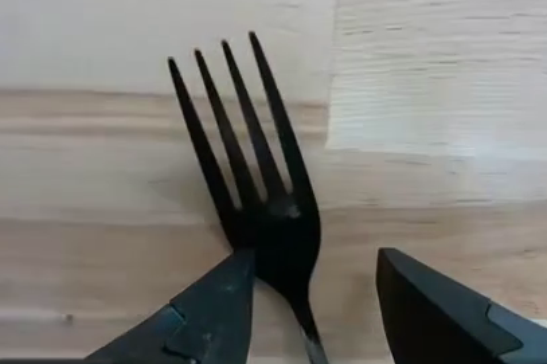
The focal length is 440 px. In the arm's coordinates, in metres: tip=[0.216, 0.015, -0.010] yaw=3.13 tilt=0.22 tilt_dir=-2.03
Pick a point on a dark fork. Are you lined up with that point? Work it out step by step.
Dark fork: pixel (272, 226)
Going straight down, the gripper lands at: (317, 265)
Error right in the picture ≈ -0.012 m
Error up in the picture ≈ 0.011 m
Picture right, in the arm's axes = (cos(yaw), sin(yaw)) = (cos(3.13), sin(3.13)) = (-1.000, 0.012)
Picture up, in the arm's axes = (-sin(yaw), cos(yaw)) = (-0.012, -1.000)
Move = error right × picture right + error up × picture up = -0.012 × (-1.000, 0.012) + 0.011 × (-0.012, -1.000) = (0.012, -0.011) m
Target = tip + move = (0.216, 0.015) + (0.012, -0.011) = (0.228, 0.004) m
Length of the move = √(0.012² + (-0.011)²) = 0.016 m
Lined up (within 0.02 m)? 0.016 < 0.02, so yes
